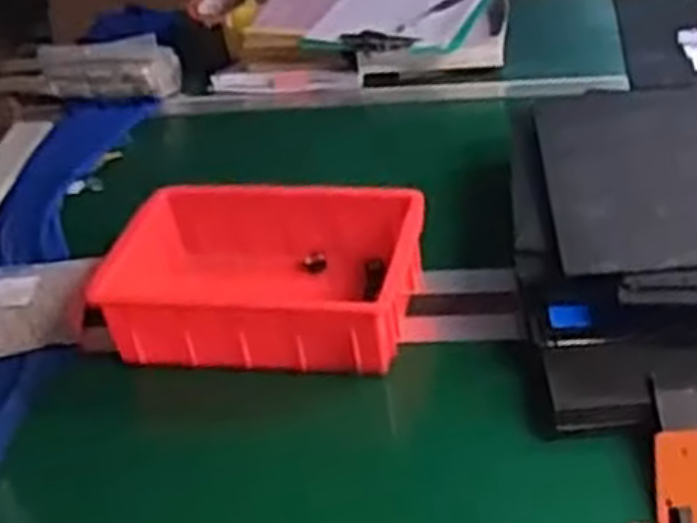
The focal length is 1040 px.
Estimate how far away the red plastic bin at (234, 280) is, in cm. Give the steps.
Edges: (93, 274), (421, 287)
Real size ≈ 32.5 cm
Apparent size = √((421 − 93)² + (287 − 274)²) = 328 px
Depth = focal length × real size ÷ apparent size = 1040 × 32.5 ÷ 328 = 103.0 cm
